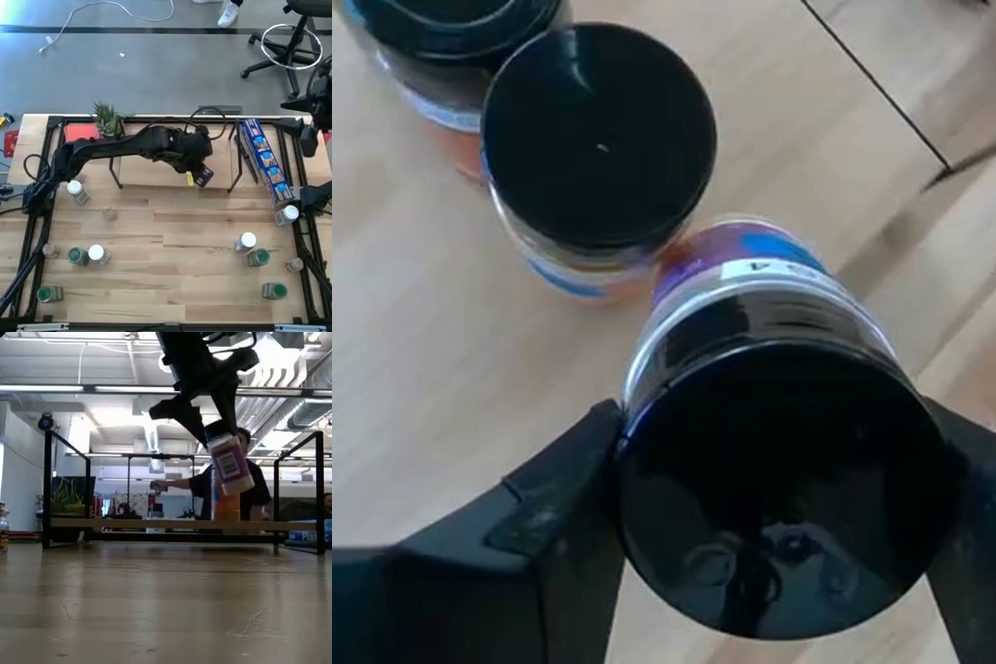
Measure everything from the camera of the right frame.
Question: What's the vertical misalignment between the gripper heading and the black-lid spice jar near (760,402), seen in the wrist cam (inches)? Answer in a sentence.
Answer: On the wrist cam picture, the black-lid spice jar near (760,402) is away from where the fingers aim, vertically, by 0.7 in up.

